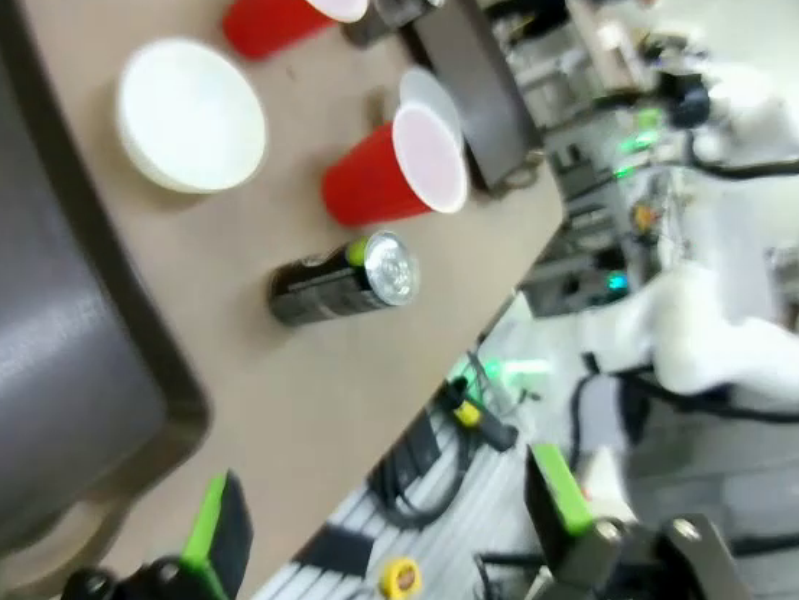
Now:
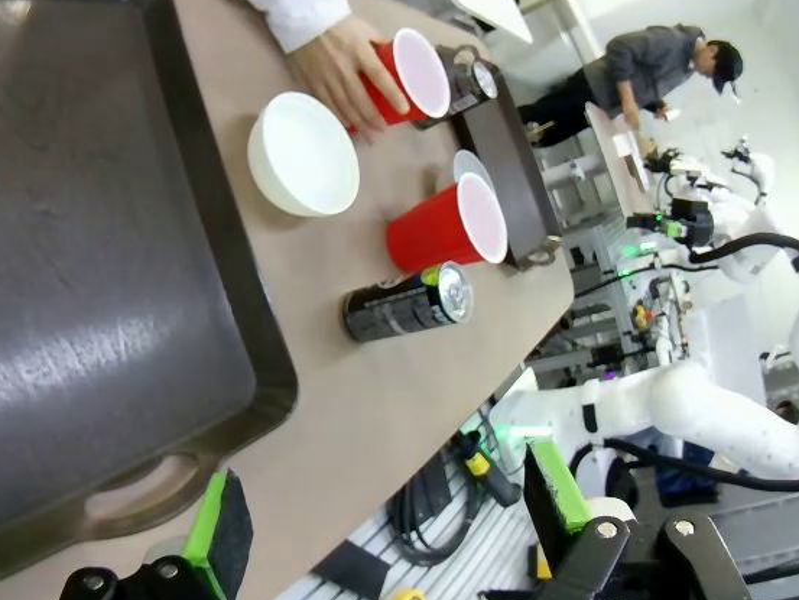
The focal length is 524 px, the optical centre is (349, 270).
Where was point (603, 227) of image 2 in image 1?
[594, 124]
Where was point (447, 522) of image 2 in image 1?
[436, 479]
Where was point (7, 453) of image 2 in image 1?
out of view
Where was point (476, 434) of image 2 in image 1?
[462, 381]
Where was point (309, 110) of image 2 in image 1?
[189, 58]
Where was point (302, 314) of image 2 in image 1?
[214, 309]
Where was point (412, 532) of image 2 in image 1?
[397, 498]
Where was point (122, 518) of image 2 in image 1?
[33, 580]
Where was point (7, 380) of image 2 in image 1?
out of view
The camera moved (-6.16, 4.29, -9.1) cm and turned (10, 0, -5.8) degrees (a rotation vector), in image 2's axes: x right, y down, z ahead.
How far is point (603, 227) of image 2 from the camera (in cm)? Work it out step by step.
Same point in image 1: (594, 124)
Lens distortion: too large to triangulate
Depth ~ 242.4 cm
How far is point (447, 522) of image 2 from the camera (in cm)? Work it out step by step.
Same point in image 1: (436, 479)
Lens distortion: too large to triangulate
Depth ~ 75.9 cm
